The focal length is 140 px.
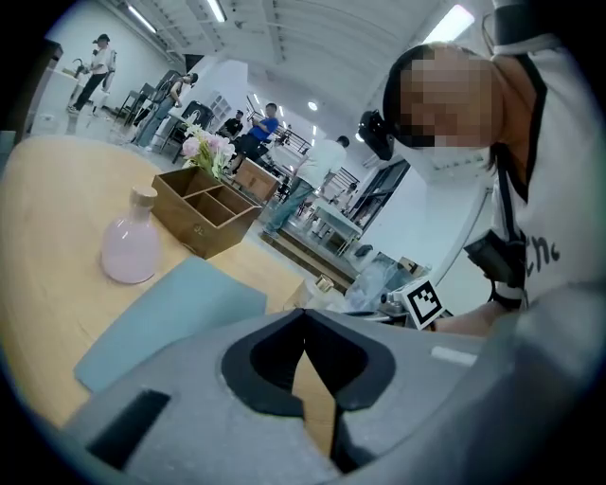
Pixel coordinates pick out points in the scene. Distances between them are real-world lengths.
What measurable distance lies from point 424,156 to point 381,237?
1923mm

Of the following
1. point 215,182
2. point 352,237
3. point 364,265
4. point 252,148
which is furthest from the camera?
point 352,237

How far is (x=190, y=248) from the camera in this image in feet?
0.72

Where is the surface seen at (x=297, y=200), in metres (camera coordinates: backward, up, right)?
(-1.843, 0.504, -0.083)

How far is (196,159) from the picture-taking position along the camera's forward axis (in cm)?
28.0

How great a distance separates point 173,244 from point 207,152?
0.23 meters

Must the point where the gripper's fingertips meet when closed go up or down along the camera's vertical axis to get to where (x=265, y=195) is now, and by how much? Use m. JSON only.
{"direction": "up", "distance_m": 0.679}

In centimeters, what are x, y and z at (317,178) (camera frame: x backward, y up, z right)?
(-177.4, 78.2, 17.7)

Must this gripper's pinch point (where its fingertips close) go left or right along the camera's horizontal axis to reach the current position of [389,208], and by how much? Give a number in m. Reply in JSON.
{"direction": "right", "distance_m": 2.209}

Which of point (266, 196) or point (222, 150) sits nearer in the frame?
point (222, 150)

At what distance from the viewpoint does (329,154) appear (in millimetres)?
1713

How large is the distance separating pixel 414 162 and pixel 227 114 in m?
5.78

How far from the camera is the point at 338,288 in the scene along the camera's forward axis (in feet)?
6.51

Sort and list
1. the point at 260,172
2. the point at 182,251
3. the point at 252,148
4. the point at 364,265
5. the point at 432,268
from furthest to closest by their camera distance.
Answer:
the point at 364,265, the point at 252,148, the point at 260,172, the point at 432,268, the point at 182,251

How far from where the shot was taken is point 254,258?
1.184ft

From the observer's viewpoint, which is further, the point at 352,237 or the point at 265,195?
the point at 352,237

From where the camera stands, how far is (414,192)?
2.66 meters

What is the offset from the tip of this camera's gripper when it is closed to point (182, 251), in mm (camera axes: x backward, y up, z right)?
(-97, 30, -223)

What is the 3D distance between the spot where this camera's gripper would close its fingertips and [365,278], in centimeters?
190.3

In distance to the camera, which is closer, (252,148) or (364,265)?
(252,148)

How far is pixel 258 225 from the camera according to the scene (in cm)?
219.8

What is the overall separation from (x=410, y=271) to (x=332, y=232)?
254.6 centimetres

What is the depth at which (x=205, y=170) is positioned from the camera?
289 mm

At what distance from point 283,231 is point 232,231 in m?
1.90

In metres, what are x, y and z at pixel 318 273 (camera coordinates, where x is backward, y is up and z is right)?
(-1.899, -0.474, 0.197)

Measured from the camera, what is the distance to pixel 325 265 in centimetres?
224.1

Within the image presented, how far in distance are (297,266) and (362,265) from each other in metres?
1.62
